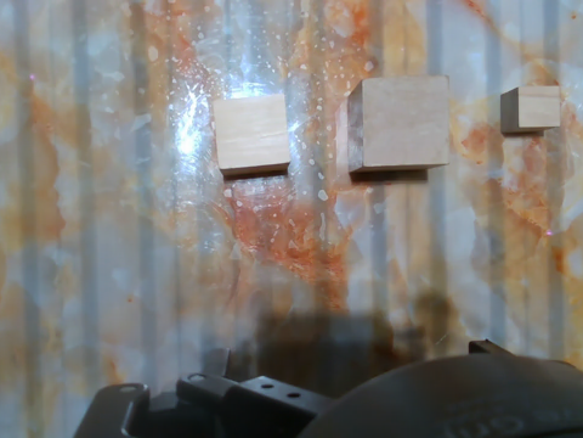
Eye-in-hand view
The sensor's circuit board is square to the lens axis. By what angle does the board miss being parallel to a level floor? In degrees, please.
4

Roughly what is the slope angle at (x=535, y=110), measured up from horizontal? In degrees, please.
1

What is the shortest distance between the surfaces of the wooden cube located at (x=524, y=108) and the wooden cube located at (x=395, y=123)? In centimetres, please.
6.3

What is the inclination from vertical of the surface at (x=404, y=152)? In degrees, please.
88

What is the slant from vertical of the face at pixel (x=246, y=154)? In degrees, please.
88

